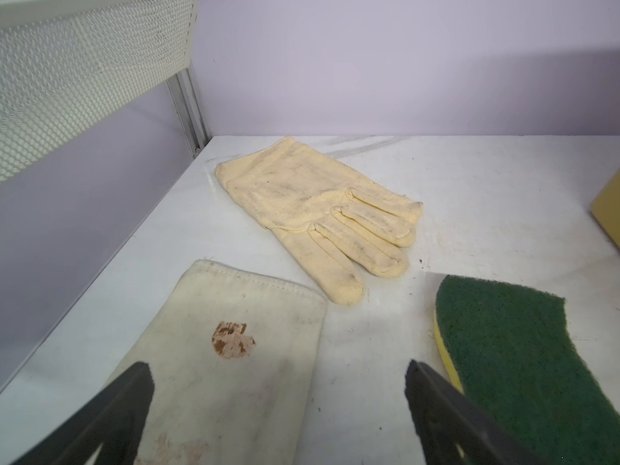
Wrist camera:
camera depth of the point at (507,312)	179mm
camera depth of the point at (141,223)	295mm
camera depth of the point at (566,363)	159mm
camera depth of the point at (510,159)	336mm
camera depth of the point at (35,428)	155mm
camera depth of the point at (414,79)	371mm
